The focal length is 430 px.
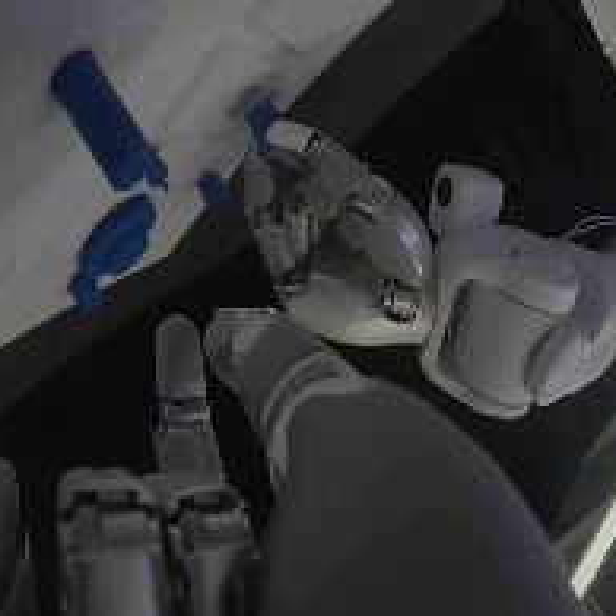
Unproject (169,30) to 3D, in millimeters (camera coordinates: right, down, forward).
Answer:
(-56, -98, 168)

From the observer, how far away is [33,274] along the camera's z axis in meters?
0.222

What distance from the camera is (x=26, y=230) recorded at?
179 millimetres

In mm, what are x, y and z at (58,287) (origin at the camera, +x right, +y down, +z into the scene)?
(-173, -18, 269)

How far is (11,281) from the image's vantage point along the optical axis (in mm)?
202

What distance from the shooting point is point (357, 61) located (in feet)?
1.362

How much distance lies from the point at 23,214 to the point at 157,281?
0.344 metres

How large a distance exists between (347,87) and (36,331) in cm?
37.0

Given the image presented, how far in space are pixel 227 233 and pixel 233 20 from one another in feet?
1.269

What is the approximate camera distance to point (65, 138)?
148 mm

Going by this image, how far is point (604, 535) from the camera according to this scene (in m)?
1.514

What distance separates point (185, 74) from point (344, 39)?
165mm

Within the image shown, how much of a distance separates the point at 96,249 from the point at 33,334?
0.106m

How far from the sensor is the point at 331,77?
0.402 metres

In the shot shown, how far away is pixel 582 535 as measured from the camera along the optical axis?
1.965 metres

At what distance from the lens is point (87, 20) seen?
0.369 feet

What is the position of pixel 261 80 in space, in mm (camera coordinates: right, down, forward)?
(-29, -121, 273)
